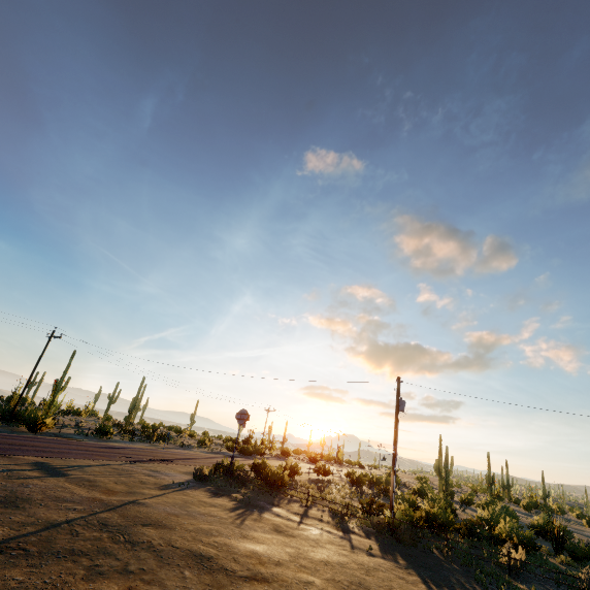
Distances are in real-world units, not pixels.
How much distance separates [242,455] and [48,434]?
28790 mm

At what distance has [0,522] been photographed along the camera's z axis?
320 inches

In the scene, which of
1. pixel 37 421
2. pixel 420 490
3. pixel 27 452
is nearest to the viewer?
pixel 27 452

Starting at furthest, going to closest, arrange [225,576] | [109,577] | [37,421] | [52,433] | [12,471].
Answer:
1. [52,433]
2. [37,421]
3. [12,471]
4. [225,576]
5. [109,577]

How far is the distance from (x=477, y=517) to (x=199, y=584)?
2442cm

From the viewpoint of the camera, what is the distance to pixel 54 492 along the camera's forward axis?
11.2 m

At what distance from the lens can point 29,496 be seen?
10.3m

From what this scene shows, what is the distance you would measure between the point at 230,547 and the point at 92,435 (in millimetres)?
29138

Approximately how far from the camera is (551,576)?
1533 cm

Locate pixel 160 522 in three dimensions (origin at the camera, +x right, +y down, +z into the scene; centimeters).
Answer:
(-444, 761, 1048)

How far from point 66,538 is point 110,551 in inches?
49.9

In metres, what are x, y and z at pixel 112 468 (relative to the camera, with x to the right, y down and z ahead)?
(-9.99, 9.72, 17.51)

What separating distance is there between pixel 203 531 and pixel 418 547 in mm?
10855

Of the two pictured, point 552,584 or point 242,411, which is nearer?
point 552,584

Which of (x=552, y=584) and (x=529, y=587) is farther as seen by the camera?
(x=552, y=584)

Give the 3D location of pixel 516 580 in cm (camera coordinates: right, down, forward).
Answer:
(923, 1208, 1345)

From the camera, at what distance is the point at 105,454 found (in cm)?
2122

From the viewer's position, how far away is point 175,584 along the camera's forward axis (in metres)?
6.99

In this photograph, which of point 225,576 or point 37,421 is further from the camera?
point 37,421

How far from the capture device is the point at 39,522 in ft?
28.2

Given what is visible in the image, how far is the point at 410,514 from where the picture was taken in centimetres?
1760

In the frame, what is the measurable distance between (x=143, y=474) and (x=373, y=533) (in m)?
12.6

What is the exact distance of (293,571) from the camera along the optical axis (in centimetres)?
905
